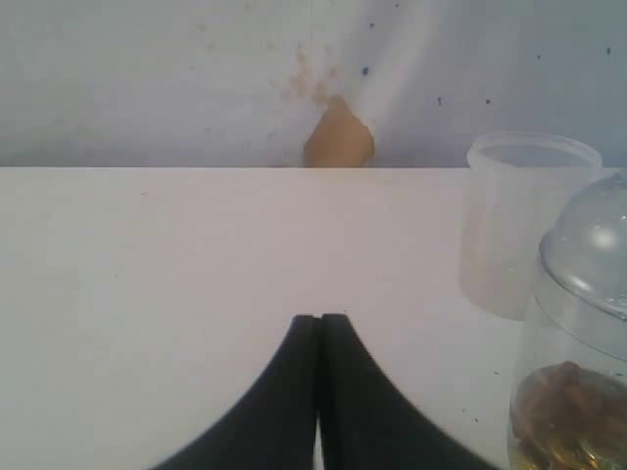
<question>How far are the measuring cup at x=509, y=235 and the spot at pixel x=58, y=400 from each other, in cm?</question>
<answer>35.6 centimeters.</answer>
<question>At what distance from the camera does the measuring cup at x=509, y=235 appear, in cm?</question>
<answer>38.4 centimeters.</answer>
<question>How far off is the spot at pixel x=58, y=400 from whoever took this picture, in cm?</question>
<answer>34.2 centimeters.</answer>
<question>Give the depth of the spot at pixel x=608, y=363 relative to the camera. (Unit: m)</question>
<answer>0.200 meters.</answer>
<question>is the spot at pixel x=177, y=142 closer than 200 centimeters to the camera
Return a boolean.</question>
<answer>True</answer>
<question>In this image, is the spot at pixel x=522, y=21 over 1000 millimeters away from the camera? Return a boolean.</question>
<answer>False</answer>
